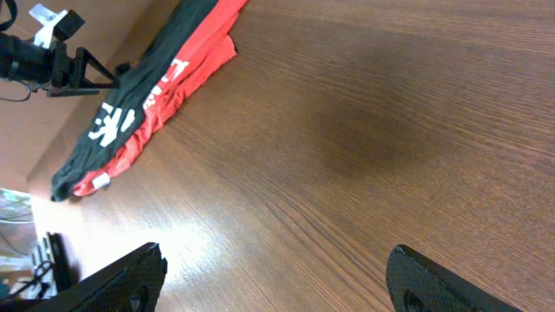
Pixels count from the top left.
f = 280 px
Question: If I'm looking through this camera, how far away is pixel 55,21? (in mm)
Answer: about 432 mm

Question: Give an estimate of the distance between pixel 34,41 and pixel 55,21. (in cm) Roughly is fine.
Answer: about 5 cm

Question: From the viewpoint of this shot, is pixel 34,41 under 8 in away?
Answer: no

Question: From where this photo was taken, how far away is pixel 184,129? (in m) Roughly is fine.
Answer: about 0.49 m

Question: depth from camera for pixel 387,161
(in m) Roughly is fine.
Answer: about 0.29 m

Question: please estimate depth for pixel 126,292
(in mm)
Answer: about 72 mm

